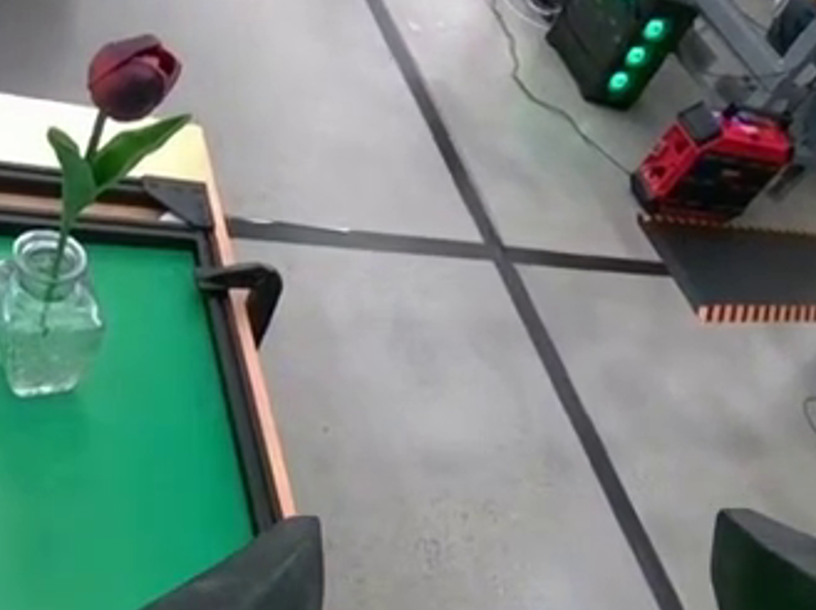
Judging by the image, how wide do you think the dark tulip seen at (137, 68) is?
About 4 cm, judging by the image.
How far is the dark tulip seen at (137, 68) to the vase seen at (48, 323)?
It comes to 22 cm.
The vase seen at (48, 323) and the dark tulip seen at (137, 68): which is further from the camera?
That would be the vase.
